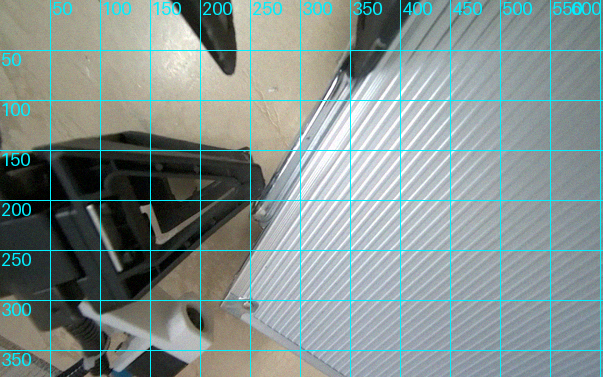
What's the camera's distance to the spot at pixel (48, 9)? Approx. 6.4 inches.
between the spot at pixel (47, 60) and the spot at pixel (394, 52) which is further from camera The spot at pixel (47, 60).
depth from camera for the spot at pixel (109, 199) Approx. 3.9 inches.
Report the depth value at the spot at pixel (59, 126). Approx. 7.4 inches.
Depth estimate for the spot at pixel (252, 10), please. Approx. 5.8 inches.
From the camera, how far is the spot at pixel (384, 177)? Approx. 4.5 inches.
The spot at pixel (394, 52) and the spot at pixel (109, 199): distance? Approx. 5.1 inches.
